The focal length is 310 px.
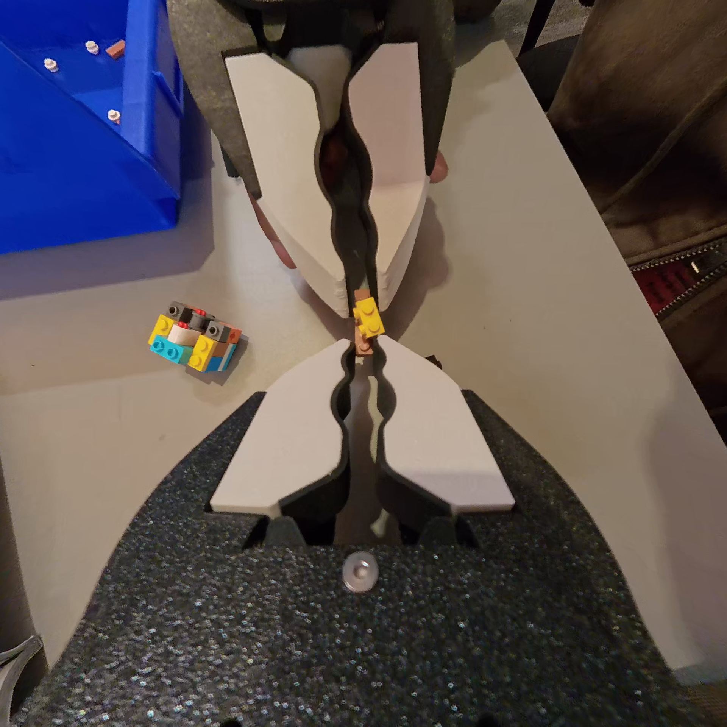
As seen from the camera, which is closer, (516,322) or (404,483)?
(404,483)

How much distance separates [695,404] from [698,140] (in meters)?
0.138

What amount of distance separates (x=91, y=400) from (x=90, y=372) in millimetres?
16

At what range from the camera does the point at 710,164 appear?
16.0 cm

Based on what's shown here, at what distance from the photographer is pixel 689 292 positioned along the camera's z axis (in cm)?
18.5

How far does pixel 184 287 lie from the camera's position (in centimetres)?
18.0

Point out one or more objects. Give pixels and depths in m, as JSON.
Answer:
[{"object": "partly built colourful model", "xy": [194, 340], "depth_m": 0.151}, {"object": "small yellow brick", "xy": [368, 322], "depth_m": 0.129}, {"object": "blue bin", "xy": [78, 138], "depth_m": 0.126}, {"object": "brown plate", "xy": [362, 348], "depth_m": 0.135}]

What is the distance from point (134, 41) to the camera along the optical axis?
0.534 feet

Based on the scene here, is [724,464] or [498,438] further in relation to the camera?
[724,464]

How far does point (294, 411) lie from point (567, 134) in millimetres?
293

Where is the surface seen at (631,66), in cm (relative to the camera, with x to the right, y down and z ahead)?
(15.3, -16.9, 17.4)

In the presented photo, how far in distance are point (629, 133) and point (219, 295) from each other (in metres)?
0.271

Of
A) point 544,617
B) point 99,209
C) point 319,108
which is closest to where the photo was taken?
point 544,617

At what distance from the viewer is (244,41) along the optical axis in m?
0.097

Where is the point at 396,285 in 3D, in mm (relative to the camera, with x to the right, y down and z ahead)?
(15, -34, 135)

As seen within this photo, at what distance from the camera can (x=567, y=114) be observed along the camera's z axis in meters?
0.225

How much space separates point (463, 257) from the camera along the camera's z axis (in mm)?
181

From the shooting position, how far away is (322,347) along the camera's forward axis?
6.60 inches
